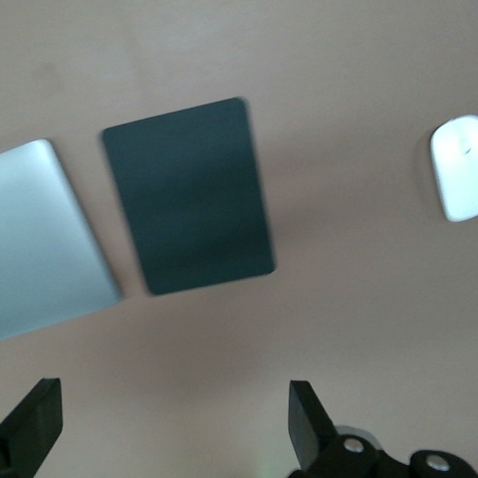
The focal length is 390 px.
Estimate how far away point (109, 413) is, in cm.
55.4
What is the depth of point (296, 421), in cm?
13.7
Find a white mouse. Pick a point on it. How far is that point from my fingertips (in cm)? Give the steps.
Where the fingertips would meet: at (176, 389), depth ≈ 16.4 cm
White mouse: at (463, 146), depth ≈ 40.1 cm
Forward = object depth − fingertip depth = 40.1 − 16.4 = 23.7 cm
Right of the fingertips ≈ 28.6 cm
Down from the fingertips ≈ -16.3 cm
Straight-line distance = √(forward² + right² + down²) = √(23.7² + 28.6² + (-16.3)²) = 40.6 cm
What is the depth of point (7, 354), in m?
0.520
